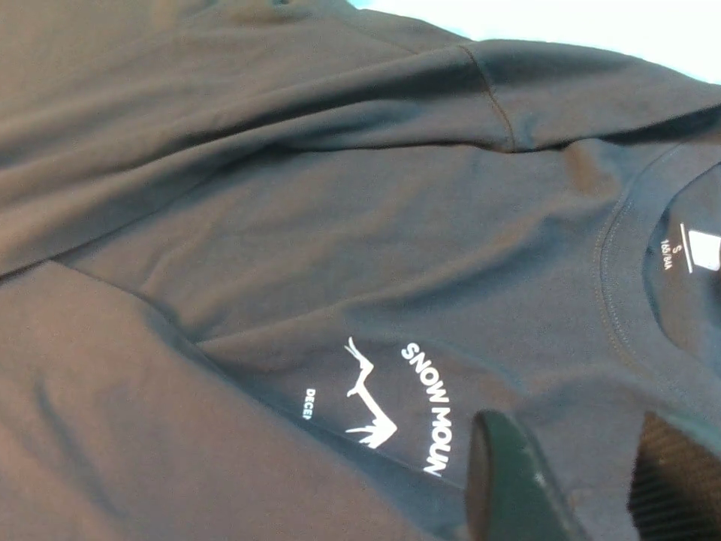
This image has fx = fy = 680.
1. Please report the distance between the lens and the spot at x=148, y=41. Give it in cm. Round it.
46 cm.
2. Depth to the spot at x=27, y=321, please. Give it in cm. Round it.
37 cm.
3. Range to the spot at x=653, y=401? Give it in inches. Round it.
13 in.
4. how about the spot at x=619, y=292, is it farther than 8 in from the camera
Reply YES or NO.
YES.
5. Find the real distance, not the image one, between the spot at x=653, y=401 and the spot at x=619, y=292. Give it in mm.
59 mm.
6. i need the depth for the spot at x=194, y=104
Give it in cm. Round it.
44 cm.
